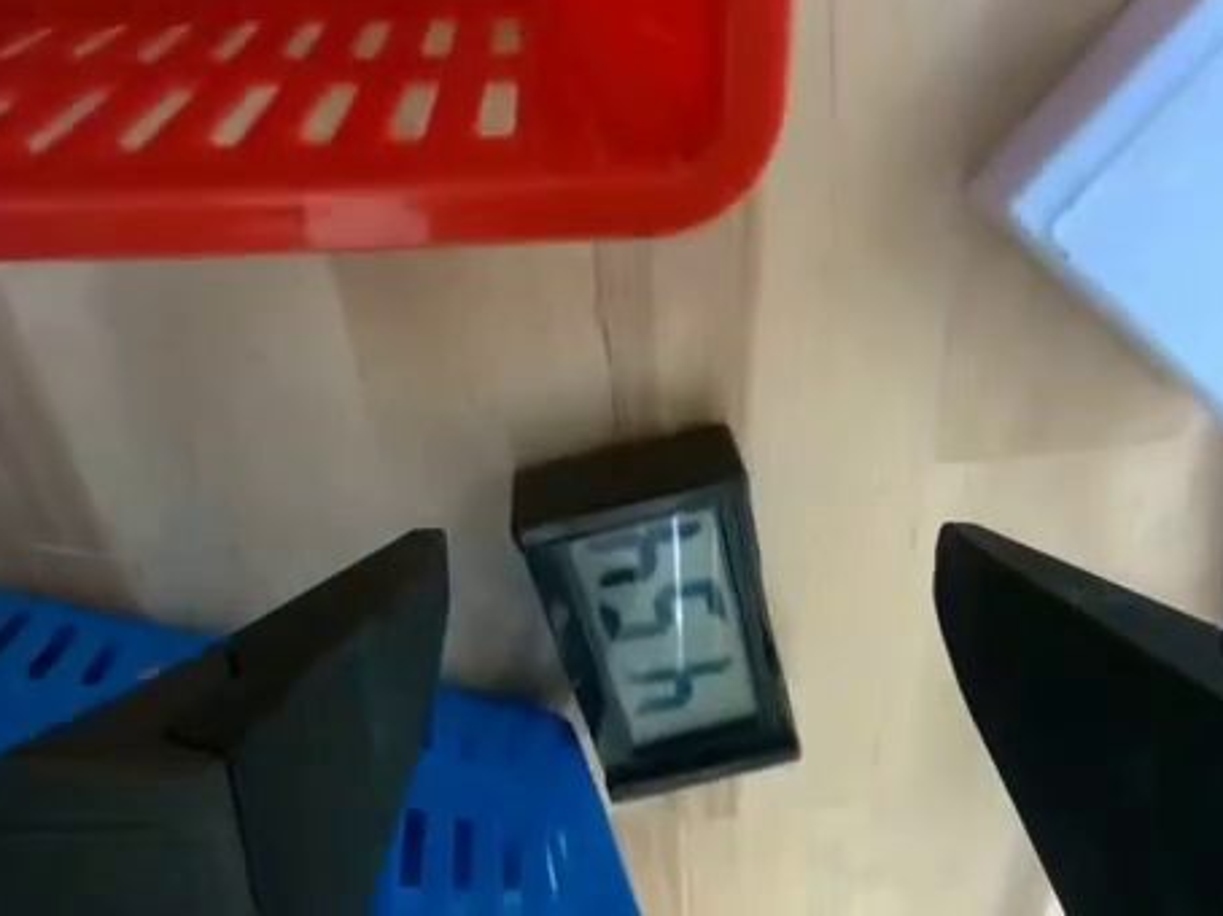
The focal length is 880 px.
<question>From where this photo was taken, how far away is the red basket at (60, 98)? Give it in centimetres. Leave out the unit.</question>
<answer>7.6</answer>
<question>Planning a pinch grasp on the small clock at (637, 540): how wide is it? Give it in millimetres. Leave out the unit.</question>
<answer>33</answer>
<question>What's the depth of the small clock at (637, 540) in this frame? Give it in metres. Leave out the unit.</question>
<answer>0.131</answer>
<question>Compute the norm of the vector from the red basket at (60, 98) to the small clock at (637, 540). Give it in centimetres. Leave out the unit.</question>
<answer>8.8</answer>
